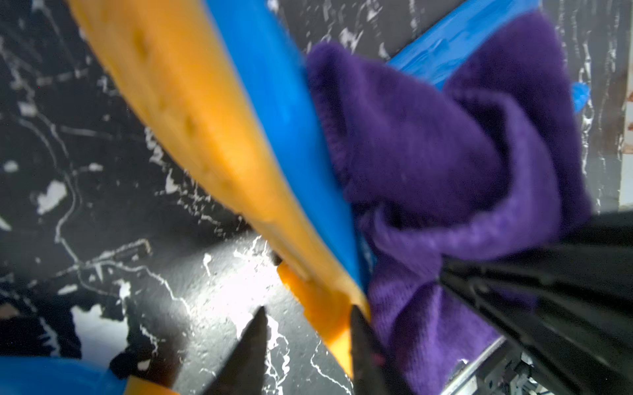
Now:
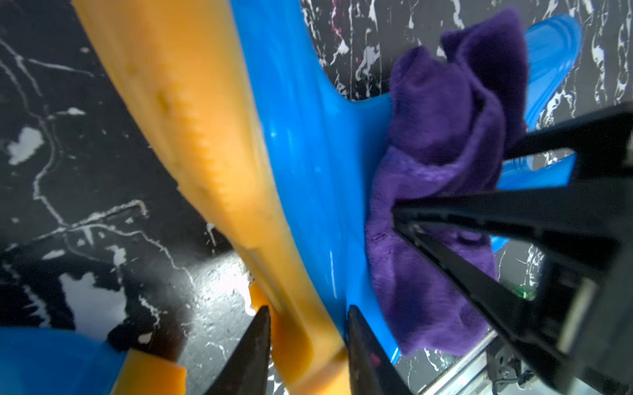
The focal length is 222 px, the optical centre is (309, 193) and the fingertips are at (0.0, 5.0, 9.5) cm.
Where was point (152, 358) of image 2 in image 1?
[150, 384]
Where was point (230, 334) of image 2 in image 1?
[222, 360]
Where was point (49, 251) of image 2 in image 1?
[64, 286]
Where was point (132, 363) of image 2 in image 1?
[132, 388]
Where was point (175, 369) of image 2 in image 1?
[171, 393]
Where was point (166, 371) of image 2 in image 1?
[163, 393]
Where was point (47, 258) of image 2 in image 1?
[62, 293]
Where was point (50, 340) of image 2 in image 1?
[57, 368]
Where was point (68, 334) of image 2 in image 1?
[74, 362]
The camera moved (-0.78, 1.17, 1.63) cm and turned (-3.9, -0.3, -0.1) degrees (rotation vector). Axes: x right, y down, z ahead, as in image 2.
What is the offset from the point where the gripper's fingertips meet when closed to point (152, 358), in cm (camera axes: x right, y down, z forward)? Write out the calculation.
In image 1: (150, 384)
Lens distortion: small
Corrected for the turn = (150, 384) rotated by (3.9, 0.3, 0.1) degrees = (160, 358)
Shift in x = 160 - 152 = 8 px, too small to triangulate
Depth by eye ≈ 10.3 cm
Right of the camera ≈ -7.3 cm
Down from the camera ≈ 7.2 cm
From the fingertips = (right, down, depth) - fingertips = (-7.3, 7.2, 10.3) - (0.0, 5.0, 9.5) = (-7.3, 2.2, 0.8) cm
Between the fingers? no
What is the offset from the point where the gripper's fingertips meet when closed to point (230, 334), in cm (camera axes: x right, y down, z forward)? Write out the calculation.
In image 1: (222, 360)
Lens distortion: small
Corrected for the turn = (222, 360) rotated by (3.9, 0.3, 0.1) degrees = (227, 337)
Shift in x = 227 - 230 = -3 px, too small to triangulate
Depth by eye ≈ 13.1 cm
Right of the camera ≈ -4.7 cm
Down from the camera ≈ 7.9 cm
From the fingertips = (right, down, depth) - fingertips = (-4.7, 7.9, 13.1) - (0.0, 5.0, 9.5) = (-4.7, 2.9, 3.6) cm
Between the fingers? no
